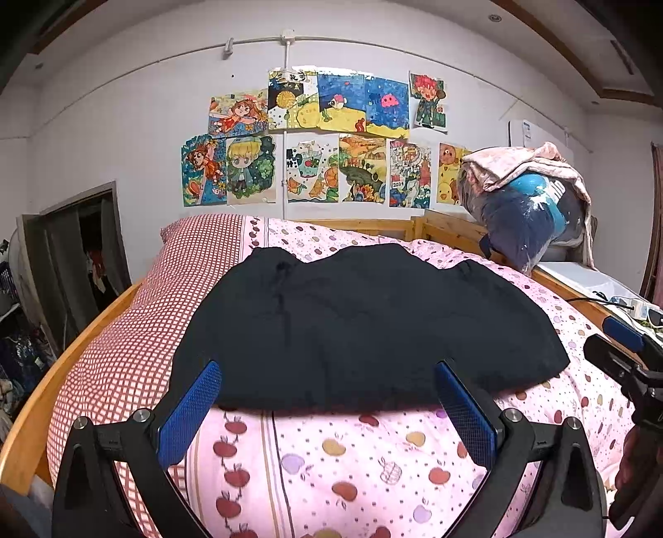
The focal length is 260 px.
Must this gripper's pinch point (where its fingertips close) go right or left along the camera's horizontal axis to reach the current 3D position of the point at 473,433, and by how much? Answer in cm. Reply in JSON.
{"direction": "right", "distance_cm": 5.2}

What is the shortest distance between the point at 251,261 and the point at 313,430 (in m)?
0.239

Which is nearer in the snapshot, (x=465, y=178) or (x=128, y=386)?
(x=128, y=386)

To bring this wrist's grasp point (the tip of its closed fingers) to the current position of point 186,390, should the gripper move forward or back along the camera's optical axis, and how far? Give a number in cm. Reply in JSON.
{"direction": "back", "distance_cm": 5.0}

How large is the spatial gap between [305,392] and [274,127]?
1249mm

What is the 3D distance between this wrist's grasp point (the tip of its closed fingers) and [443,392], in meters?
0.062

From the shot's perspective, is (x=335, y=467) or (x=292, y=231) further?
(x=292, y=231)

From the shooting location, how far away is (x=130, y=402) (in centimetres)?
19.2

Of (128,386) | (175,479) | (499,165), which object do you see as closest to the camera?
(175,479)

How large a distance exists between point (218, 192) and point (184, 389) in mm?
1296

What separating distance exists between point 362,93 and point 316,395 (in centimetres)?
137.5

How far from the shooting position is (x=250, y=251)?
583mm

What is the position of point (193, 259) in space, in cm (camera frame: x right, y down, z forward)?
(-28.4, -6.0, 49.6)

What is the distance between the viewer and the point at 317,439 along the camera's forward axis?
0.652ft

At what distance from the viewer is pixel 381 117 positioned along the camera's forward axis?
1.098 meters

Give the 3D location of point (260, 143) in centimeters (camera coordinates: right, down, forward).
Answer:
(-32.7, -70.6, 109.0)

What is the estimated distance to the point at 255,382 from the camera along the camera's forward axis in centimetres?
20.1

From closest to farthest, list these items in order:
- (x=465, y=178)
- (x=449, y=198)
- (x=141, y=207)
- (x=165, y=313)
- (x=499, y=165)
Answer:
(x=165, y=313) → (x=499, y=165) → (x=465, y=178) → (x=141, y=207) → (x=449, y=198)

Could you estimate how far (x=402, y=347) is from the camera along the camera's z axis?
0.738ft

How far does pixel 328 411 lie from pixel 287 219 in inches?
45.87

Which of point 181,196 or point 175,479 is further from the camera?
point 181,196

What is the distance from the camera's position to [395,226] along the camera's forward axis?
1.325m

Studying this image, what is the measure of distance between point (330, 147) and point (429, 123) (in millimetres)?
591

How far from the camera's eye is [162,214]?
45.45 inches

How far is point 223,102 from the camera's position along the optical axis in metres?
0.962

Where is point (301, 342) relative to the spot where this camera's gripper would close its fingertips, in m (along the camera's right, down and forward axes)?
(-0.022, 0.014, 0.095)

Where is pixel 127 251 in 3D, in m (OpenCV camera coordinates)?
(-1.197, -0.214, 1.193)
